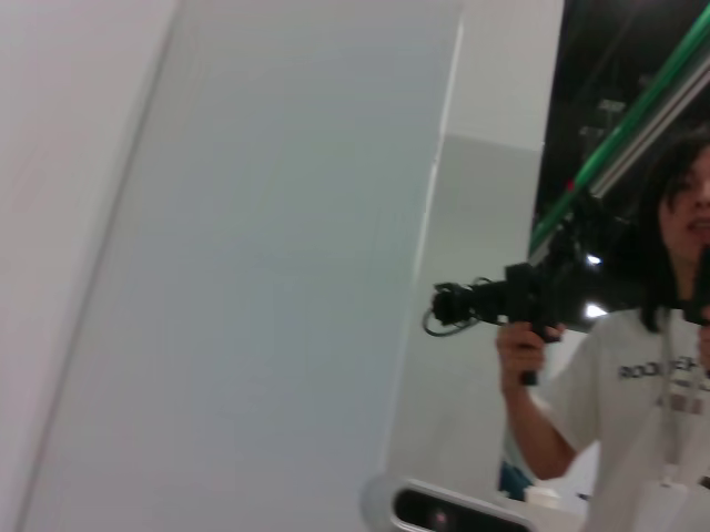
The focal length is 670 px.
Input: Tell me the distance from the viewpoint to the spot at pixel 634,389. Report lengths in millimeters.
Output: 964 millimeters from the camera.
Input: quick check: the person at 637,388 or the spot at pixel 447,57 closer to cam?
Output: It looks like the spot at pixel 447,57 is nearer.
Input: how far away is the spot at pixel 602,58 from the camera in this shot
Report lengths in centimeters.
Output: Its depth is about 369.8 centimeters.
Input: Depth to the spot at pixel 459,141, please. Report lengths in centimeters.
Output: The camera is 162.8 centimeters from the spot at pixel 459,141.
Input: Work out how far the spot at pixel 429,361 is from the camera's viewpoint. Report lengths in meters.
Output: About 1.511 meters.
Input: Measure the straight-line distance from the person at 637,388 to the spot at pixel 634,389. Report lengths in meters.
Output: 0.005 meters
